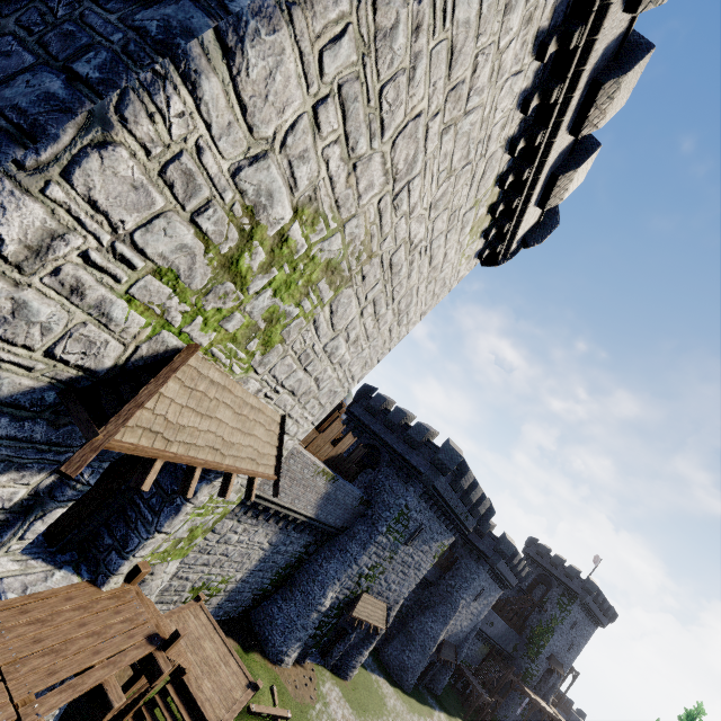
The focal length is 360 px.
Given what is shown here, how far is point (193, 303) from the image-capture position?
4664 mm

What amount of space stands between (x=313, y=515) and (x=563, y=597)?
54.3 meters

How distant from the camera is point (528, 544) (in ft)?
201

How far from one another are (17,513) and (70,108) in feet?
16.4

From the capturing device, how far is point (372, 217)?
6336 millimetres

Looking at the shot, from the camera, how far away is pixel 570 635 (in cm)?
5353

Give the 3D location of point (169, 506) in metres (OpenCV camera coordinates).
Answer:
(-4.14, 3.17, 7.82)

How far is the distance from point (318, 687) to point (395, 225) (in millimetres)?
28932

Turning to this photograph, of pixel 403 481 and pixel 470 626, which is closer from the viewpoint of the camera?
pixel 403 481

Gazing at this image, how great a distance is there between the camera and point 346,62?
4.04m

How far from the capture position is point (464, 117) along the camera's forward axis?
6.42 m

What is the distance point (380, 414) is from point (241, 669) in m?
18.7

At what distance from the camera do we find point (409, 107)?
5234 mm

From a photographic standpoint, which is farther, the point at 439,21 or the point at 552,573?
the point at 552,573

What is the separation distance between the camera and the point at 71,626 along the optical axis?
632cm

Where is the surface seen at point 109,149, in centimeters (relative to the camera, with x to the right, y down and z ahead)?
(-208, -176, 300)

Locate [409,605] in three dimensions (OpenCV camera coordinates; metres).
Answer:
(5.13, 25.66, 37.75)

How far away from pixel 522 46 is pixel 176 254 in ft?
22.6

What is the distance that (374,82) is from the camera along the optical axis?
450 cm

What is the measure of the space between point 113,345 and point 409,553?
28.0 m

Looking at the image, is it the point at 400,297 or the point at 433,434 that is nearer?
the point at 400,297

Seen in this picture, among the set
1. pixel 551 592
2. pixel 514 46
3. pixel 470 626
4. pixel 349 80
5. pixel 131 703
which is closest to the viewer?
pixel 349 80

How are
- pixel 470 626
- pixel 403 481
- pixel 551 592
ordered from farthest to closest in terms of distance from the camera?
pixel 551 592 → pixel 470 626 → pixel 403 481
